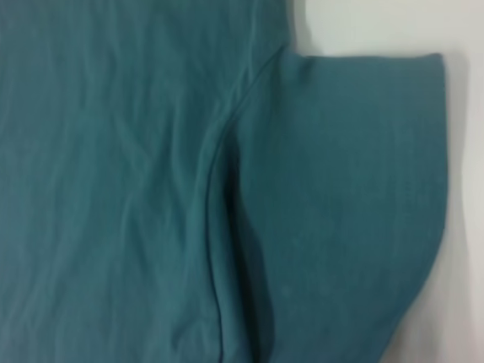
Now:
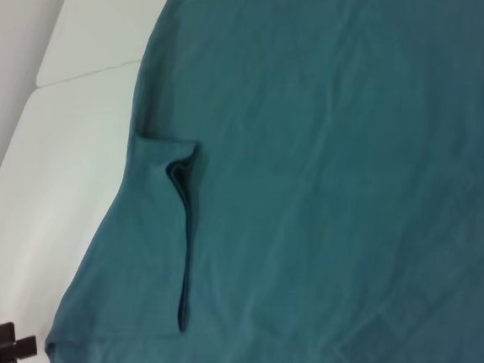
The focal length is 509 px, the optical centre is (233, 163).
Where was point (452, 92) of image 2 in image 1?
[76, 65]
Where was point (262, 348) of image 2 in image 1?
out of view
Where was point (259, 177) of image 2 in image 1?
out of view
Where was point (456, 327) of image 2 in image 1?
[107, 282]
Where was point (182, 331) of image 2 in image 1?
out of view
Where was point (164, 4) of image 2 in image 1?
out of view
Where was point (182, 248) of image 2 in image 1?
out of view
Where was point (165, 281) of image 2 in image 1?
out of view
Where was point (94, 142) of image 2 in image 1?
out of view
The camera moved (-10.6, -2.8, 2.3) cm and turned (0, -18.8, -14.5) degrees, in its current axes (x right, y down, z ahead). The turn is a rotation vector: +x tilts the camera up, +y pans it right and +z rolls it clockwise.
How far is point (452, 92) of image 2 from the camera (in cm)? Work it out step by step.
In image 1: (76, 65)
Lens distortion: small
With the camera's turn undone = (76, 65) rotated by (0, 18.8, 14.5) degrees = (274, 54)
Disparity in x = 274 - 452 = -178 px
Pixels from centre = 274 - 233 = 41 px
Depth = (focal length * move right - pixels from centre * move ahead) / disparity = (509 * (-10.6) - 41 * 2.3) / (-178) = (-5395.4 - 94.3) / (-178) = -5489.7 / (-178) = 30.8 cm
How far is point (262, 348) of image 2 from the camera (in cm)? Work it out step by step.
In image 1: out of view, so can't triangulate
Depth: about 34.5 cm
